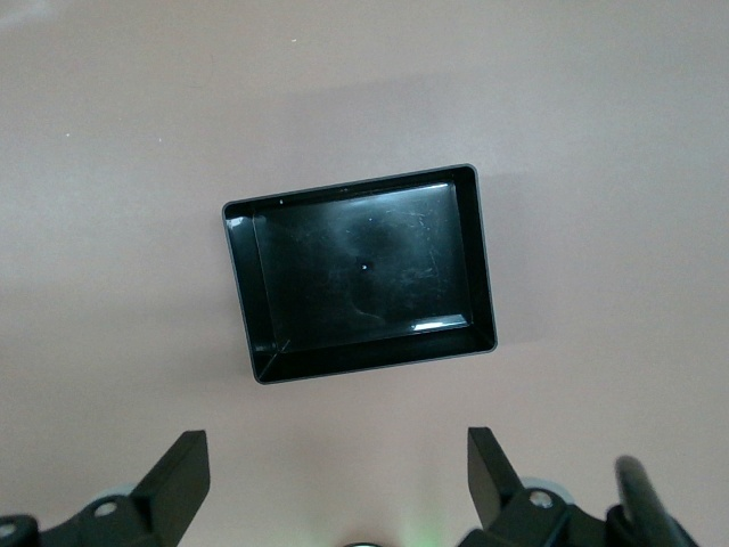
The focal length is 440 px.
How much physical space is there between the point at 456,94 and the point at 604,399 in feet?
1.68

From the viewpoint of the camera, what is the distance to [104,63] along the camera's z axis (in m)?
0.63

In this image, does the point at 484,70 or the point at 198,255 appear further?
the point at 198,255

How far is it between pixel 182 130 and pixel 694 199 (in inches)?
29.49

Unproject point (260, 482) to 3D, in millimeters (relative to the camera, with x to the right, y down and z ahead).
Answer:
(-175, 339, 716)

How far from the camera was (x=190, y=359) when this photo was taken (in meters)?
0.69

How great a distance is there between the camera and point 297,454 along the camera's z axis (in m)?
0.71

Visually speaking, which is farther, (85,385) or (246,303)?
(85,385)

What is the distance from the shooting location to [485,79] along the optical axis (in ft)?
2.02

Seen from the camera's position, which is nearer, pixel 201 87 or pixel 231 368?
pixel 201 87

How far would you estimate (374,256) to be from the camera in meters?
0.66

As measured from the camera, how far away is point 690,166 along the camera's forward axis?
0.62 meters

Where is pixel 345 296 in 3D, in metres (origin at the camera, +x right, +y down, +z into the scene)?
(-0.033, 0.033, 0.667)

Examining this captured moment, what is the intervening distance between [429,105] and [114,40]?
0.46 m

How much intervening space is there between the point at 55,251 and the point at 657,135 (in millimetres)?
908

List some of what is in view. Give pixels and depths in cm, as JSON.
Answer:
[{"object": "box", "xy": [484, 272], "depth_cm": 58.9}]

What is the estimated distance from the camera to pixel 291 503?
719 millimetres

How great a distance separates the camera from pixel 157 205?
0.66 metres
